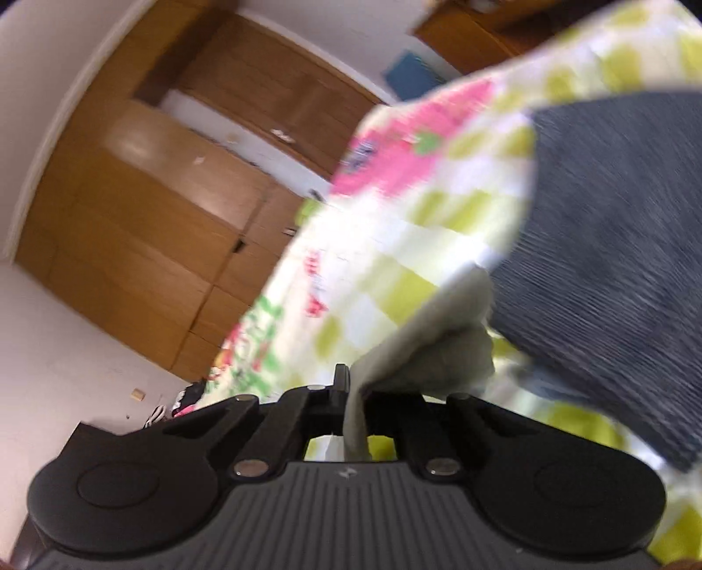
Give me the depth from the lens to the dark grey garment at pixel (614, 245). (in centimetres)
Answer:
Somewhere near 13.8 centimetres.
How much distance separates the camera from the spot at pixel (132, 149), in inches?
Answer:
Roughly 68.4 inches from the viewpoint.
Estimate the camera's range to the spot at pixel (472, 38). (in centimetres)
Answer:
I'd estimate 84.3 centimetres.
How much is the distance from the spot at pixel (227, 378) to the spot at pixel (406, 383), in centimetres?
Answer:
Around 102.6 centimetres.
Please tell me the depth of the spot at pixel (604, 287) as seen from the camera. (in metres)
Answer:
I'd say 0.133 metres.
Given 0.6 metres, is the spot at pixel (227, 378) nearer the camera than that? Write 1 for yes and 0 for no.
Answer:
0
